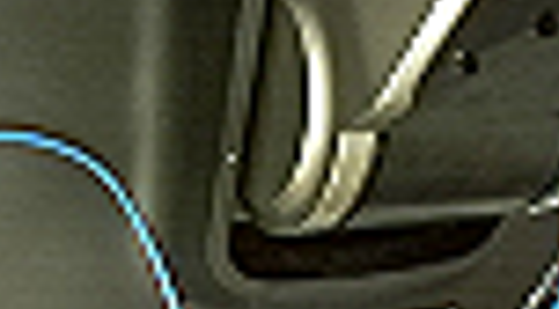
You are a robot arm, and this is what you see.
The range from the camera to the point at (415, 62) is 24.1 centimeters.
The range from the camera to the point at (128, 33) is 31.0 centimeters.
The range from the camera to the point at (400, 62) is 24.2 centimeters.
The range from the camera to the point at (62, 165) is 30.9 centimeters.
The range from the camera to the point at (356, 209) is 29.4 centimeters.
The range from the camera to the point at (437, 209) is 32.3 centimeters.
